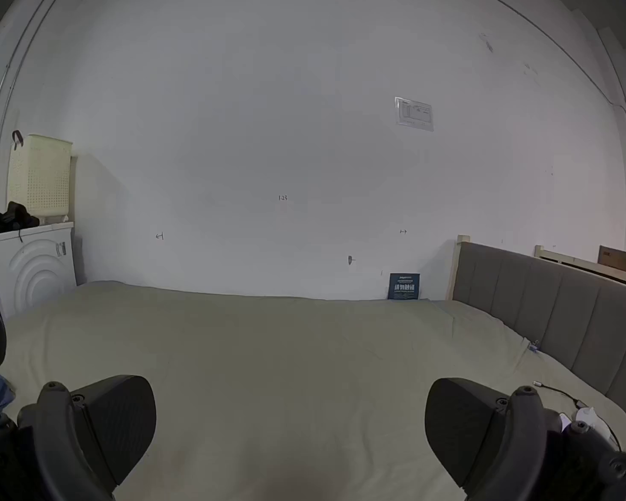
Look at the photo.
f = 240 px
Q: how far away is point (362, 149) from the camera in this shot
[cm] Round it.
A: about 111 centimetres
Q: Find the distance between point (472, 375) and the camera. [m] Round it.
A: about 0.50 metres
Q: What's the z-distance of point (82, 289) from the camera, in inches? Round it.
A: about 33 inches
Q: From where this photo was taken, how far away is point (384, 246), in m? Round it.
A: about 1.19 metres
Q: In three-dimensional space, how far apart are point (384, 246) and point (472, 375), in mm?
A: about 767 millimetres
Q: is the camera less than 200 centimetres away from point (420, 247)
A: yep
